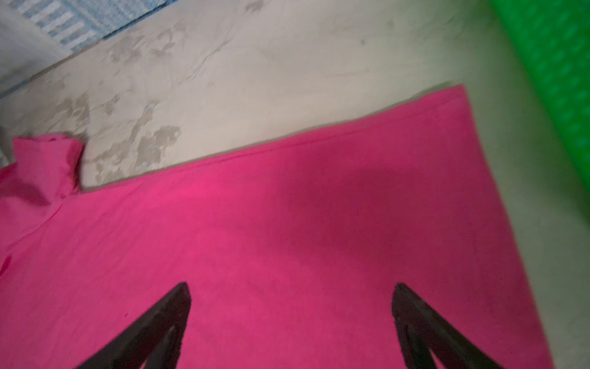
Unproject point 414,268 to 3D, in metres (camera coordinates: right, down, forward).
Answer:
(0.077, 0.051, 0.130)

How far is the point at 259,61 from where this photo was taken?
20.8 centimetres

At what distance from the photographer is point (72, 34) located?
1.066 ft

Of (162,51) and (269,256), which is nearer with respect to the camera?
(269,256)

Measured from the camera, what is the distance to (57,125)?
30.1cm

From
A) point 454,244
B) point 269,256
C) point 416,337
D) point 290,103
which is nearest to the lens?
point 416,337

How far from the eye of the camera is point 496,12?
14.8cm

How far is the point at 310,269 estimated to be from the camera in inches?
5.89

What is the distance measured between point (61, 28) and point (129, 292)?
394 mm

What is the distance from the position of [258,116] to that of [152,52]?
0.193 metres

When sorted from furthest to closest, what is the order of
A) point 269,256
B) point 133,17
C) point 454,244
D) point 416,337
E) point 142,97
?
point 133,17
point 142,97
point 269,256
point 454,244
point 416,337

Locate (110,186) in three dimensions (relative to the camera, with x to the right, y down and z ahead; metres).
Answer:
(-0.199, 0.004, 0.227)

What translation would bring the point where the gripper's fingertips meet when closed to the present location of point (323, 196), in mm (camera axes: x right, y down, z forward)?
(25, -40, 63)

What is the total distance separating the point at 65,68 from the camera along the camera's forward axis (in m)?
0.330

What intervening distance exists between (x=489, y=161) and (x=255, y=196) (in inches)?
6.50

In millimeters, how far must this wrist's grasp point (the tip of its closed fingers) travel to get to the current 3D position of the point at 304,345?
70

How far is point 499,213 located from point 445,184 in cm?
3.2

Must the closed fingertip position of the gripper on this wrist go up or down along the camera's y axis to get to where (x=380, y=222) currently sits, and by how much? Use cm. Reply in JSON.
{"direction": "up", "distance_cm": 2.5}

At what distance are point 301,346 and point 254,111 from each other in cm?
18.1

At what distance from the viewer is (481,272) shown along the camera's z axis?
121mm

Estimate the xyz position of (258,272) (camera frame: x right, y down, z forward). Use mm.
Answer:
(-26, 65, 161)

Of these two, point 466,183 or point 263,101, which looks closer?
point 466,183

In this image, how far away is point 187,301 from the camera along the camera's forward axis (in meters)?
0.093

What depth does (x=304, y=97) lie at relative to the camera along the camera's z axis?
183 mm

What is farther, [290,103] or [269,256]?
[290,103]

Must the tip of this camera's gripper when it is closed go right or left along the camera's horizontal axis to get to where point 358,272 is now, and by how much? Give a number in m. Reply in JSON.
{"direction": "right", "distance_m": 0.046}
